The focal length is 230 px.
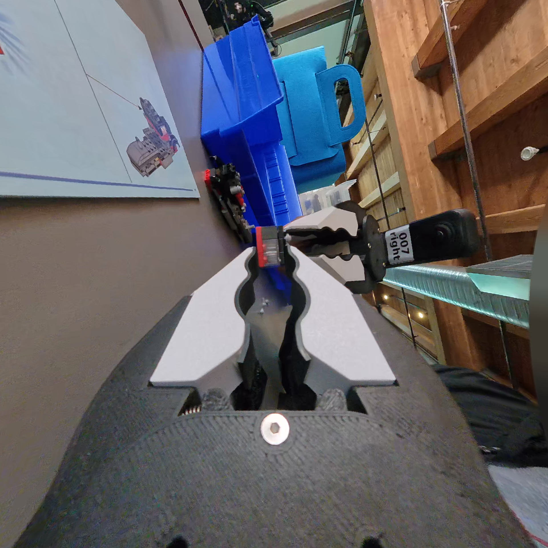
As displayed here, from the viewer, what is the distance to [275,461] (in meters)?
0.046

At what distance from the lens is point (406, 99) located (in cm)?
345.5

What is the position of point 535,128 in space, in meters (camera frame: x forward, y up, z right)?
(2.274, 1.441, 2.585)

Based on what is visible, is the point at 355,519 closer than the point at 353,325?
Yes

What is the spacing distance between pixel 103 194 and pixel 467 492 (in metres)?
0.149

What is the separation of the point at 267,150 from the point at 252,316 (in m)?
0.415

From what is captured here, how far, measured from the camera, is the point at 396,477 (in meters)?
0.043

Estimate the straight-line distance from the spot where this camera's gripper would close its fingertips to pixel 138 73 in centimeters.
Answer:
15.4

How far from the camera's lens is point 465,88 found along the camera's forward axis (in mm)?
2941

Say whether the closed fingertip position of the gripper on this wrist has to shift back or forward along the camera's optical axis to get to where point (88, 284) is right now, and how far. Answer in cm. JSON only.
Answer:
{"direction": "back", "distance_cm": 6.5}

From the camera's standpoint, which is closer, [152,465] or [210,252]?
[152,465]

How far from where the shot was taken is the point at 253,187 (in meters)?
0.317

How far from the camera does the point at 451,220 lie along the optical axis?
210 millimetres

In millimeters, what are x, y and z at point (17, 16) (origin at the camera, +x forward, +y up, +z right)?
(83, 93, -92)

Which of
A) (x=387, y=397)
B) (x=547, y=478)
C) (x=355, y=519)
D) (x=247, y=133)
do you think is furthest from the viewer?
(x=247, y=133)

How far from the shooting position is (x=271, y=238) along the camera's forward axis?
135 mm

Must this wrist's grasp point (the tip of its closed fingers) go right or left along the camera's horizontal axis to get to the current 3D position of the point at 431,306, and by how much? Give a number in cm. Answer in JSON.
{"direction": "right", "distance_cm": 255.9}

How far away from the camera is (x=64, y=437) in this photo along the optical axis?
68mm

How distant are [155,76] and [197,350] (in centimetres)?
22.6

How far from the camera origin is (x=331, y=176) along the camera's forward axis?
26.56 inches

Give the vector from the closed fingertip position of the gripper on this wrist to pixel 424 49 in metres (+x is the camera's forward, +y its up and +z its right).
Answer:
(2.939, 3.006, 2.020)

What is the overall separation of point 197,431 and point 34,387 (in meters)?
0.053

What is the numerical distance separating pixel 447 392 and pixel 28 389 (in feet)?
0.371

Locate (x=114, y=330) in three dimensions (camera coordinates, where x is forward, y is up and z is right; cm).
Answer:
(9.4, -2.3, -6.5)

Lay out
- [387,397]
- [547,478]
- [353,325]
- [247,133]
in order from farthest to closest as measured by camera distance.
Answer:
1. [247,133]
2. [547,478]
3. [353,325]
4. [387,397]

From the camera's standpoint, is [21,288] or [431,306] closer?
[21,288]

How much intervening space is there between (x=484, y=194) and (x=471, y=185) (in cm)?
32.1
